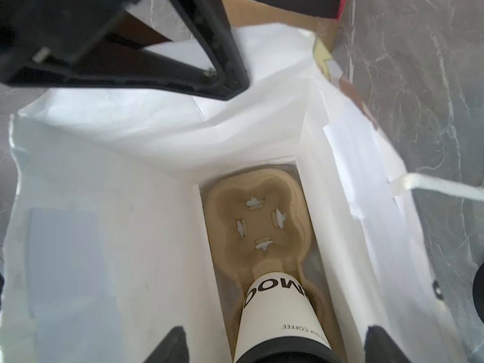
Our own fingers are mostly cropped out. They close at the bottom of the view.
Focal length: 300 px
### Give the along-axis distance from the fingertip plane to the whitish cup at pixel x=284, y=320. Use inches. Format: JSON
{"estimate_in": 3.5}

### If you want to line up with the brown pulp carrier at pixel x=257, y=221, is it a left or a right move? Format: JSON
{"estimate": "left"}

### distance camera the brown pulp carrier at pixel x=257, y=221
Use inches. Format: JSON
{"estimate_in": 13.6}

